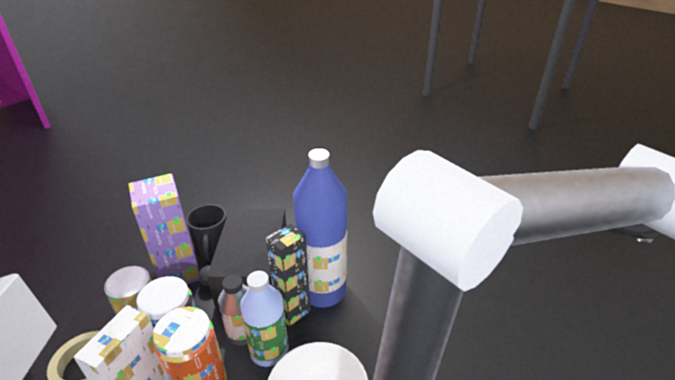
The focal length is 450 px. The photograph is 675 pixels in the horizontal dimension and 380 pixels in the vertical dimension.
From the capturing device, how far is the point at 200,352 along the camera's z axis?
62.1 centimetres

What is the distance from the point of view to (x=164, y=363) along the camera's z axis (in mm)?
622

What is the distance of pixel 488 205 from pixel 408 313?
0.299 ft

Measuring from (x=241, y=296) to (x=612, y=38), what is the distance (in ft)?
7.113

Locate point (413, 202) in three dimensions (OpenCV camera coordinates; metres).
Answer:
(0.040, 0.007, 0.232)

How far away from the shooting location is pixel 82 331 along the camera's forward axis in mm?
804

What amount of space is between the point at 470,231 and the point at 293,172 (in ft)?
3.238

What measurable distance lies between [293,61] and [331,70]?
0.573 feet

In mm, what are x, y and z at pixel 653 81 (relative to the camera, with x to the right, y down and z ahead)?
(1219, -417, 1648)

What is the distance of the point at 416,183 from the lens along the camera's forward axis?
23.5 cm

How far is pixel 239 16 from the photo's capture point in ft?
7.392

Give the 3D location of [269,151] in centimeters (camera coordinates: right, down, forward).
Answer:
(-18.9, -10.8, 126.0)

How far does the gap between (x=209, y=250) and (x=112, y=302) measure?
0.221 metres

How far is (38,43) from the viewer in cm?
192.0

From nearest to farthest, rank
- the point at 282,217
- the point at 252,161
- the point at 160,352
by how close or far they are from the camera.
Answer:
1. the point at 160,352
2. the point at 282,217
3. the point at 252,161

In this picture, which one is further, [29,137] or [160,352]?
[29,137]

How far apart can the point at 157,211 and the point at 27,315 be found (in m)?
0.399

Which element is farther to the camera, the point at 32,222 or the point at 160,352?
the point at 32,222

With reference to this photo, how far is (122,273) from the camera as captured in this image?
74.7 centimetres

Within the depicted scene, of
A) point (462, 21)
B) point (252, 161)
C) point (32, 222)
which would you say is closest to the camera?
point (32, 222)

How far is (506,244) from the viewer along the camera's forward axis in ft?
0.808

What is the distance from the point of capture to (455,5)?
8.032 feet

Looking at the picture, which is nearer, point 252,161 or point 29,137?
point 252,161
